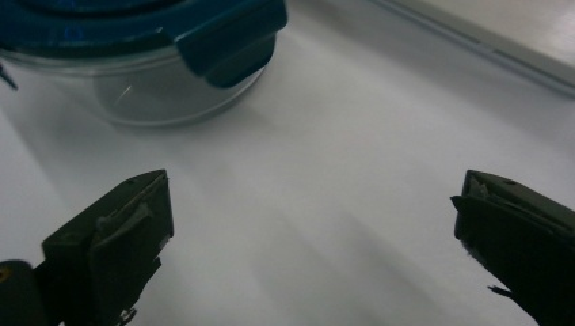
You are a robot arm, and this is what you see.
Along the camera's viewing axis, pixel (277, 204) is 14.2 centimeters out.
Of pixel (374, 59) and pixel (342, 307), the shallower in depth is pixel (342, 307).
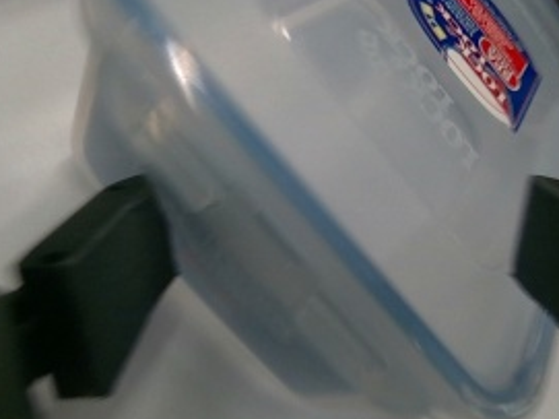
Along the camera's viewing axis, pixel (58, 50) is 14.7 centimeters out.
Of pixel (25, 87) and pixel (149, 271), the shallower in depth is pixel (149, 271).
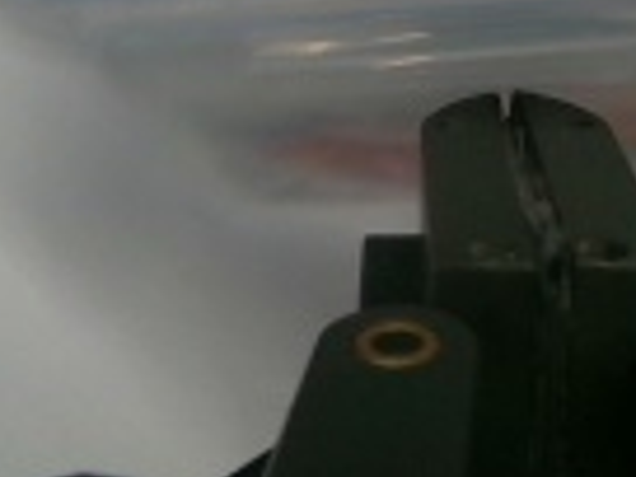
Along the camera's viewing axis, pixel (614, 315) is 7.5 centimeters out.
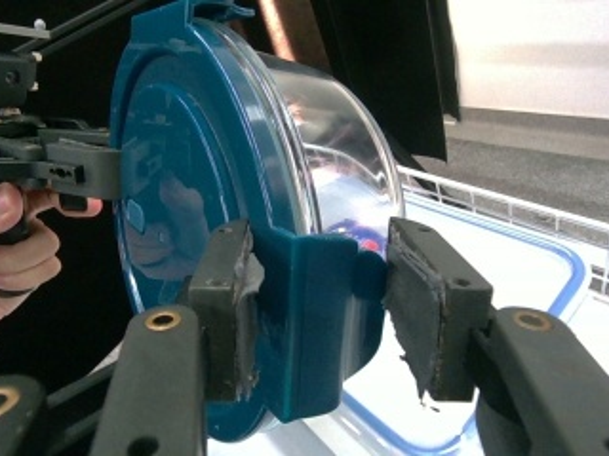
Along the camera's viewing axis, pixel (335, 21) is 132.0 centimeters out.
